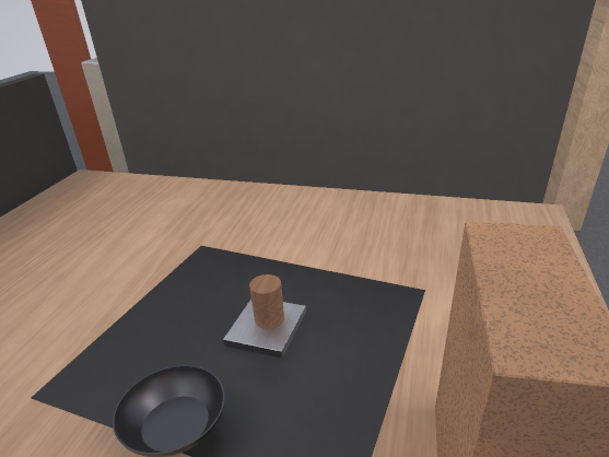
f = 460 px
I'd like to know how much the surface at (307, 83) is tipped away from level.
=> roughly 90°
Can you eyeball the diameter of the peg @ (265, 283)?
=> roughly 1.3 inches
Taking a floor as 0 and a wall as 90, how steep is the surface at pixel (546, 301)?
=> roughly 0°
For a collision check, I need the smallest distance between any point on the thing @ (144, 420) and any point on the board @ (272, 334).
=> roughly 2.3 inches
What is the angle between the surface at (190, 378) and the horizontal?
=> roughly 55°
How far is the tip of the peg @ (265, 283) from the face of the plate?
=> roughly 1.8 inches
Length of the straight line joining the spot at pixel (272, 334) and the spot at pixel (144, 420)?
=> roughly 5.6 inches
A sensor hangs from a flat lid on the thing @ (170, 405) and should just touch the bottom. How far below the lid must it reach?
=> roughly 0.9 inches
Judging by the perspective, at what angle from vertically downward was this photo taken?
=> roughly 60°
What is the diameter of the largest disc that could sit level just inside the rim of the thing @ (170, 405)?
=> roughly 3.4 inches
